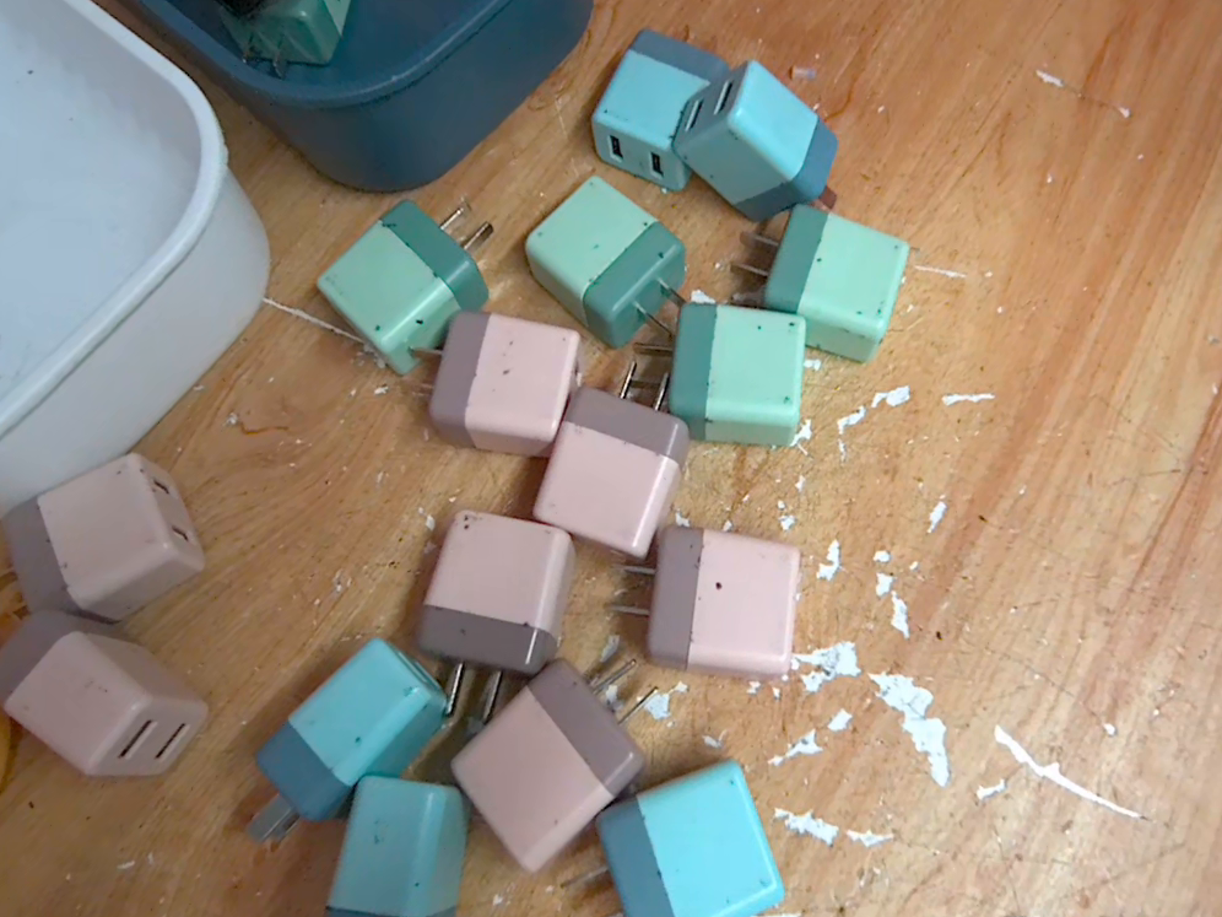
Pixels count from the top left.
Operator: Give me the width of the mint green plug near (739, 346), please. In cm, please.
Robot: 4.4
